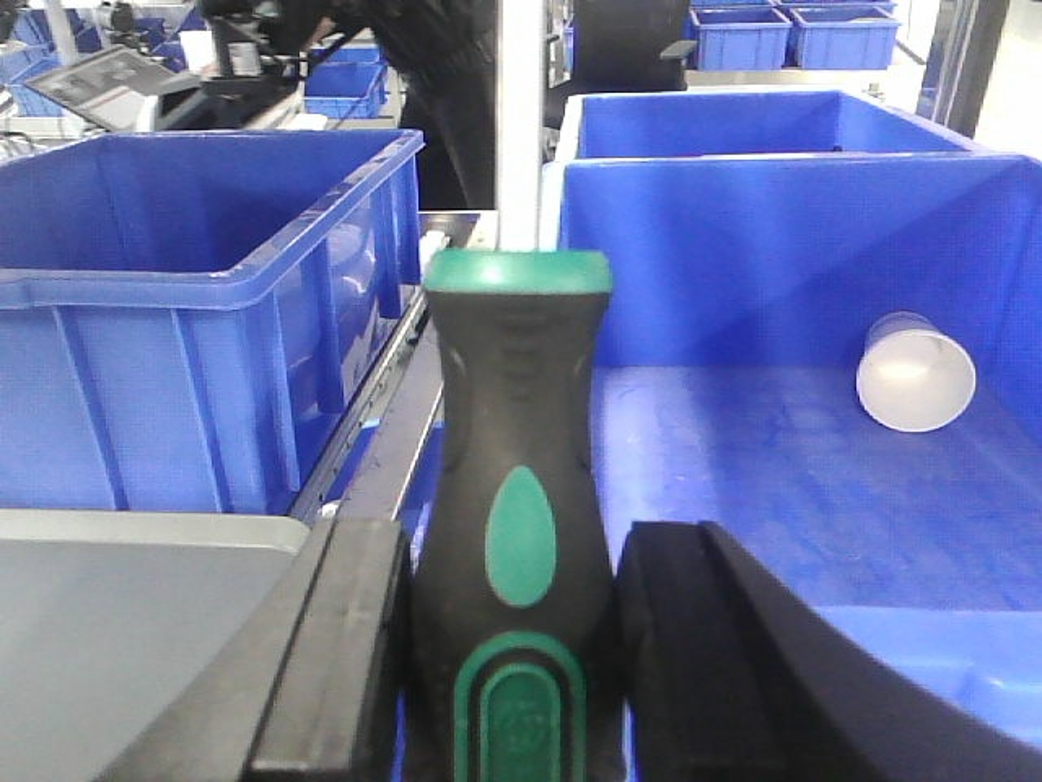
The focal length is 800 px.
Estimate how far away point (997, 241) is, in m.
0.595
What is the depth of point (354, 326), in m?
0.653
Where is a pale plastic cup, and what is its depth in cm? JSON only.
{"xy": [917, 372], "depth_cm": 55.8}
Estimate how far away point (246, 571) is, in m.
0.454
